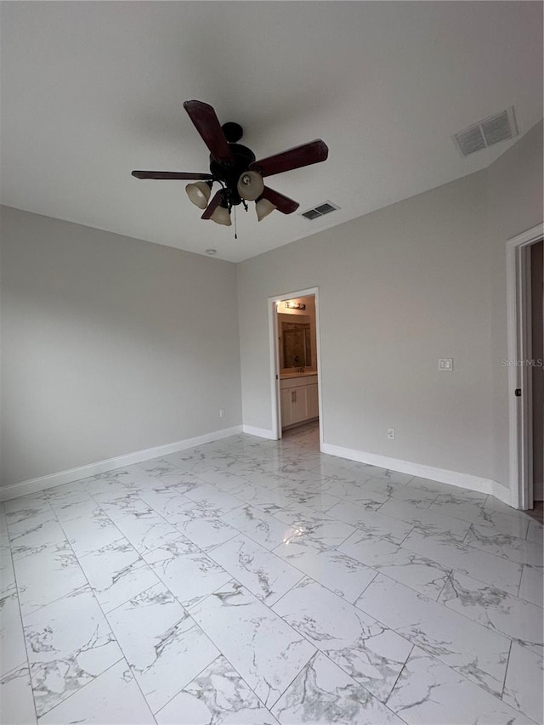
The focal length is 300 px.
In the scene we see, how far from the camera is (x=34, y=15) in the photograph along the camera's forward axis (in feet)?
4.26

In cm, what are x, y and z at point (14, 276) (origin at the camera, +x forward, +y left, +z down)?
(292, 254, -85)

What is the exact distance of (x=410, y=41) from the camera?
146 cm

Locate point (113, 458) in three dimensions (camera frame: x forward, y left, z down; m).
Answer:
(3.60, 1.92, 1.17)

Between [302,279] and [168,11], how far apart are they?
2.90m

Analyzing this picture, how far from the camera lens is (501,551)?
1912 millimetres

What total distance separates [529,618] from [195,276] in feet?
15.0

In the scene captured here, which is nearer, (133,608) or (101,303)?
(133,608)

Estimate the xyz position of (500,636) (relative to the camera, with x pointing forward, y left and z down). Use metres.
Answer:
(1.36, -1.05, 1.25)

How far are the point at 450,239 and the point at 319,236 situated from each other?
5.08 feet

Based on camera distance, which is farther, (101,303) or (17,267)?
(101,303)

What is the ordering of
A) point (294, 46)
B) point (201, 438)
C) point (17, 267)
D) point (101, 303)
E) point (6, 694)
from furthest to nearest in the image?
point (201, 438) → point (101, 303) → point (17, 267) → point (294, 46) → point (6, 694)

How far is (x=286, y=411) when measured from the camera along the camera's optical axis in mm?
4988

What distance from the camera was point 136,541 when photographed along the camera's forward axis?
2.17 m

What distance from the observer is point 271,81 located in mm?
1644

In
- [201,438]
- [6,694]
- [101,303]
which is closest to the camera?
[6,694]

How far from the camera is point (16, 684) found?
1.24 meters

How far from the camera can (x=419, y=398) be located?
3051 millimetres

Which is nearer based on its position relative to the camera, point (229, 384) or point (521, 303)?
point (521, 303)

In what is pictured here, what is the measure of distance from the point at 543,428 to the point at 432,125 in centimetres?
253

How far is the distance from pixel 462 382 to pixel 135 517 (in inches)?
125

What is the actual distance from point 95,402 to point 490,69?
14.0ft

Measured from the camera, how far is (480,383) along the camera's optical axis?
268 cm
